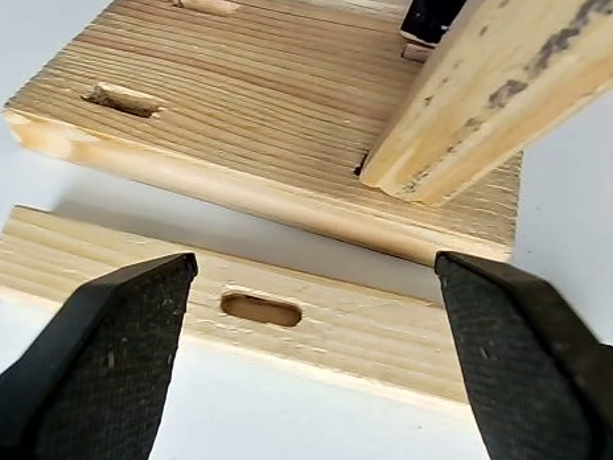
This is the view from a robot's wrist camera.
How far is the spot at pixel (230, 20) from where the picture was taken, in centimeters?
approx. 23.0 cm

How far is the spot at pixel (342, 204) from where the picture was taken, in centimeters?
approx. 16.9 cm

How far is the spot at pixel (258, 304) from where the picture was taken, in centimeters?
approx. 15.2 cm

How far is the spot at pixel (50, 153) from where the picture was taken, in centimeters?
approx. 20.8 cm

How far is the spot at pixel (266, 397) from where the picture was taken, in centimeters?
approx. 15.1 cm

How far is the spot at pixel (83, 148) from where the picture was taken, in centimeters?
approx. 19.5 cm

